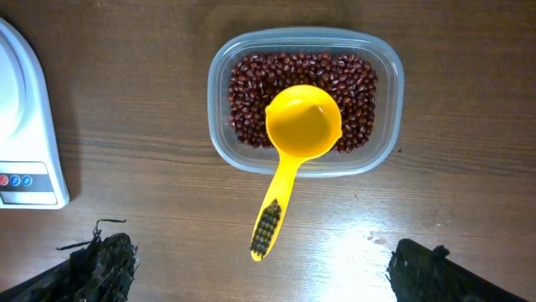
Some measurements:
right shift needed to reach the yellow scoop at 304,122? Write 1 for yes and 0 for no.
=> 1
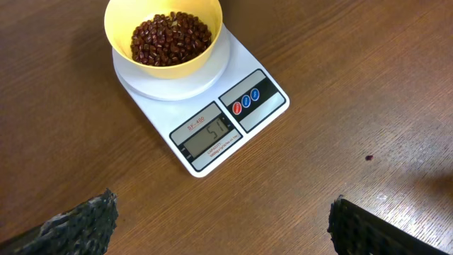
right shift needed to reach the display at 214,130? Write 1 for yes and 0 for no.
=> 0
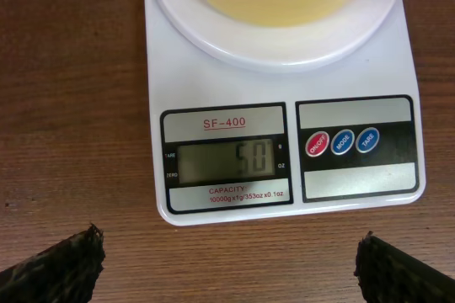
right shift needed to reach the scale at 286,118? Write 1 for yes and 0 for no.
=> 1
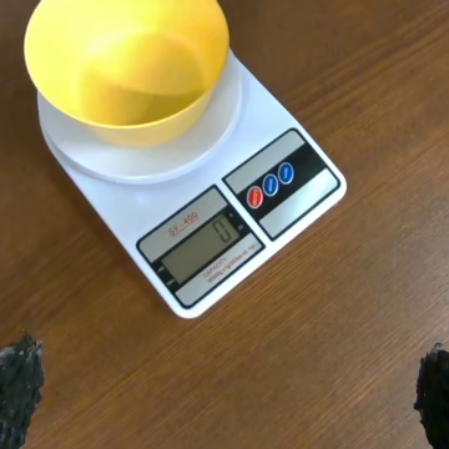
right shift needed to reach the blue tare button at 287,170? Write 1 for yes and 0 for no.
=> 1
